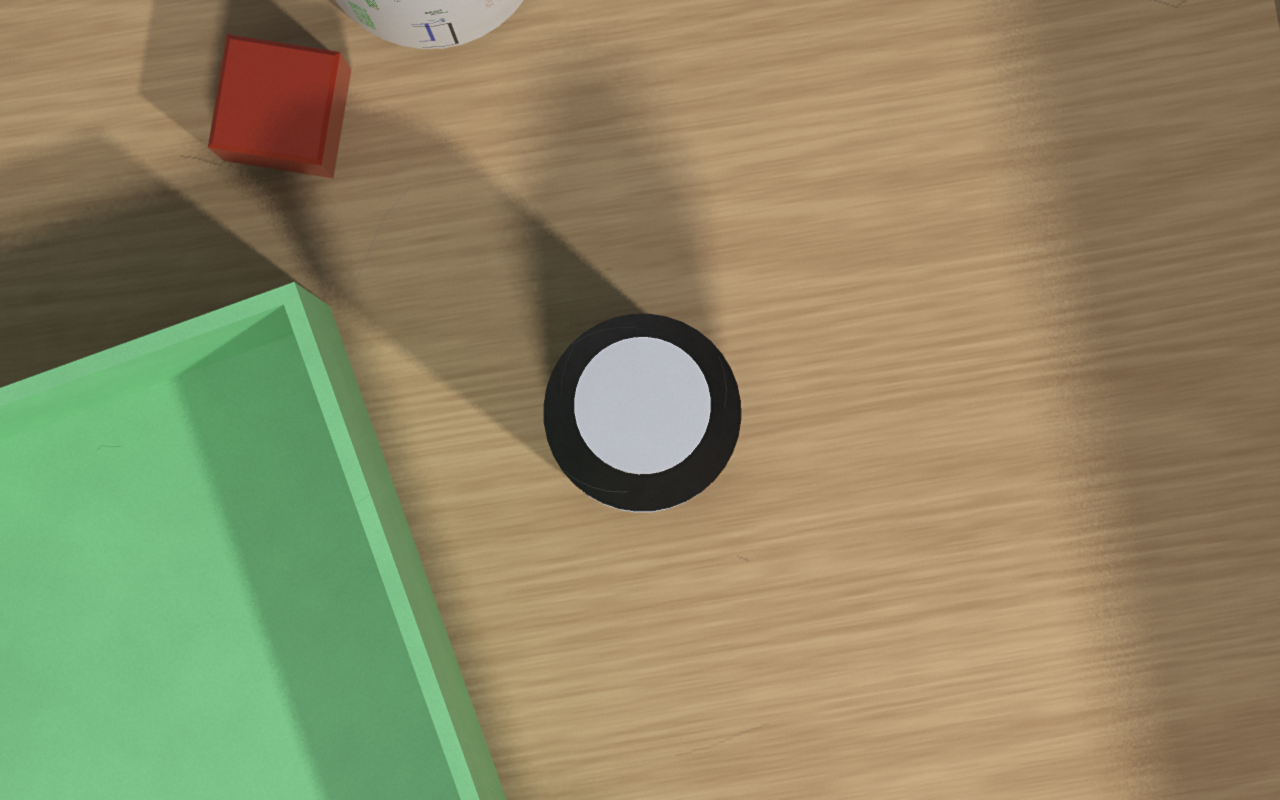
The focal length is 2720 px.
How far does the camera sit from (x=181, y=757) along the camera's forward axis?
725 millimetres

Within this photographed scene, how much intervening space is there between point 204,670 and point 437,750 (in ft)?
0.216

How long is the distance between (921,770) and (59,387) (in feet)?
0.814

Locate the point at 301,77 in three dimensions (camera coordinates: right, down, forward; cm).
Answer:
(-8.8, -8.4, 70.5)

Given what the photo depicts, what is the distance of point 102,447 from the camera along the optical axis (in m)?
0.728

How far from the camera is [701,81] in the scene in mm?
735

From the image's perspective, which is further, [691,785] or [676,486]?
[691,785]

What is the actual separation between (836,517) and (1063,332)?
0.079 metres

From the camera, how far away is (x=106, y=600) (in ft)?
2.383

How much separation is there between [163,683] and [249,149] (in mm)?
144

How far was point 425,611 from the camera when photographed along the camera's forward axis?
68.9 cm

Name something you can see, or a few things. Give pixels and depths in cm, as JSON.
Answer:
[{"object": "bottle", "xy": [642, 412], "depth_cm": 59.7}]

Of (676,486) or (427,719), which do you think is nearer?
(676,486)

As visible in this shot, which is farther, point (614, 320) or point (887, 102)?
point (887, 102)

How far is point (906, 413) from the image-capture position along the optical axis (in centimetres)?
73.2

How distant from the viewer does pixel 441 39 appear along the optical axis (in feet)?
2.352

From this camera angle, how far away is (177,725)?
0.725 meters

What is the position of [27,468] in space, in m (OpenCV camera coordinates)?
(-0.164, 0.018, 0.728)
